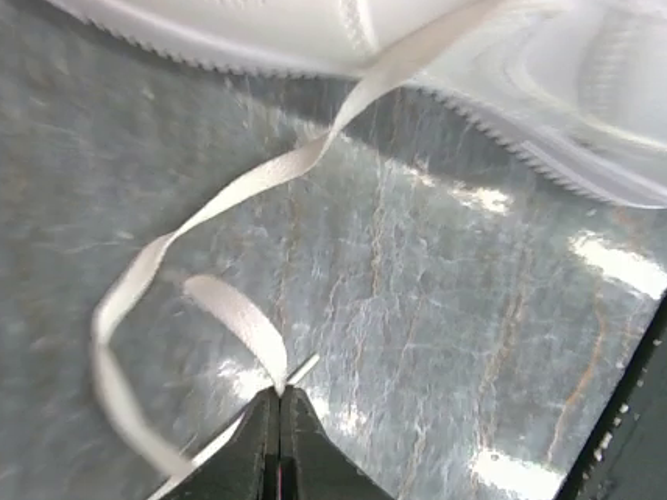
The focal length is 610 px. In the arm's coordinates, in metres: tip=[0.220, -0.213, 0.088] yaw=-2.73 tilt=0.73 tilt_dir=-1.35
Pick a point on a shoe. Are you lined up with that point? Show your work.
Shoe: at (627, 78)
Spot straight below the gripper: (249, 345)
Offset right in the image ≈ 0.075 m
Offset up in the image ≈ 0.075 m
Image right, in the arm's axes = (cos(yaw), sin(yaw)) = (cos(-2.73), sin(-2.73)) = (-0.916, -0.400)
Image up, in the arm's axes = (-sin(yaw), cos(yaw)) = (0.400, -0.916)
Move = offset right × image right + offset up × image up = 0.075 × (-0.916, -0.400) + 0.075 × (0.400, -0.916) = (-0.039, -0.099) m
Goal = tip + move = (0.220, -0.213) + (-0.039, -0.099) = (0.181, -0.312) m
Length of the move = √((-0.039)² + (-0.099)²) = 0.106 m
Lined up (within 0.02 m)? 0.106 ≥ 0.02, so no
